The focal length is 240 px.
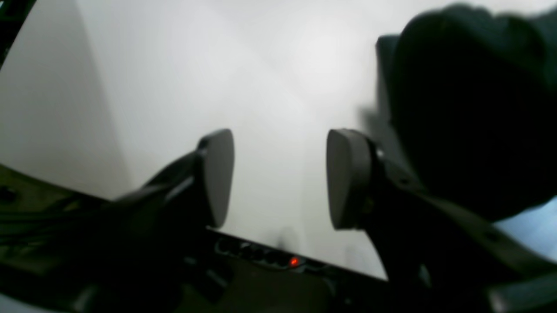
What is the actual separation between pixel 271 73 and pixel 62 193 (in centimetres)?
18.8

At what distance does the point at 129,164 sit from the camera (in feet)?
0.61

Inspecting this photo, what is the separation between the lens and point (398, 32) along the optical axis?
0.20 metres

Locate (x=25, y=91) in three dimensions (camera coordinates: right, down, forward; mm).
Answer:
(-221, -58, 198)

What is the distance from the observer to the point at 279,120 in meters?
0.19

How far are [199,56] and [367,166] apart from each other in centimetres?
18.3

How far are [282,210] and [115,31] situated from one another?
8.48 inches

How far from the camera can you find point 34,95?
0.20 metres

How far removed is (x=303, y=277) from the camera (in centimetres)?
16.6

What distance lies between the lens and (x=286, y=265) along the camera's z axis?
168 mm

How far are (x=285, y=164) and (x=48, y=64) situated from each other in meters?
0.23

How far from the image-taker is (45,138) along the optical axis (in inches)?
7.48

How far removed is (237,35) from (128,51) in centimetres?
9.6

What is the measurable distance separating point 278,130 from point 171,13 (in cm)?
14.7

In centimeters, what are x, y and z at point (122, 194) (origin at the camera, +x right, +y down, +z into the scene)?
(-12.3, 2.7, 18.0)

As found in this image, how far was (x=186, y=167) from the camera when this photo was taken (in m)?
0.08

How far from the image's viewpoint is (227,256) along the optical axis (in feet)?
0.55

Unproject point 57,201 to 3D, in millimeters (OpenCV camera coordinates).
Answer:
(-172, 32, 177)
